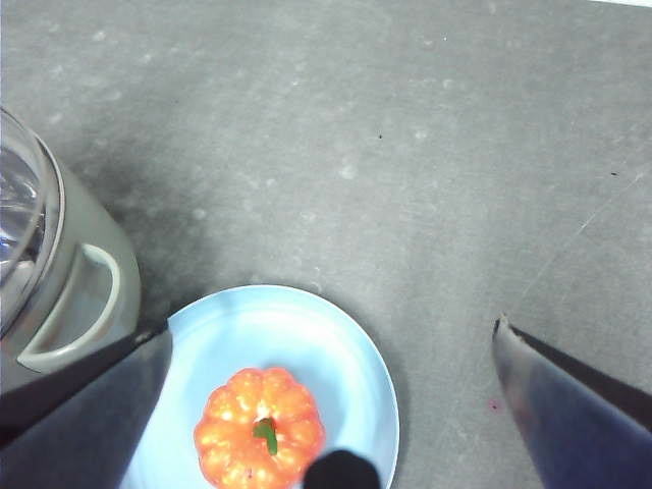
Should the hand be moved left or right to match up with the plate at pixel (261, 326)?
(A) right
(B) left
B
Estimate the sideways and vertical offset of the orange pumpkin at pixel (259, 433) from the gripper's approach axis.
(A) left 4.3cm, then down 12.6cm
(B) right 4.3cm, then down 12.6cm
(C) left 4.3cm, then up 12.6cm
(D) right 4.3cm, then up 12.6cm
A
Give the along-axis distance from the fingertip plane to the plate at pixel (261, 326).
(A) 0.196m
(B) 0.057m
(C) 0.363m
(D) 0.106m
A
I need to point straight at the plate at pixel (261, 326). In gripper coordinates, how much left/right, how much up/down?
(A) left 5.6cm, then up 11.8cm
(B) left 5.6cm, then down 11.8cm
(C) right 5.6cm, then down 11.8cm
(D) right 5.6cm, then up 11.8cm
B
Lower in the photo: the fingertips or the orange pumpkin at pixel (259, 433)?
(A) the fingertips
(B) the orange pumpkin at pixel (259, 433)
B
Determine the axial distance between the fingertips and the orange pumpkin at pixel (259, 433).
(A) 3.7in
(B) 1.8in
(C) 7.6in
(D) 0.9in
A
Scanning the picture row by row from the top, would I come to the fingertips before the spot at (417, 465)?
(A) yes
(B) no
A
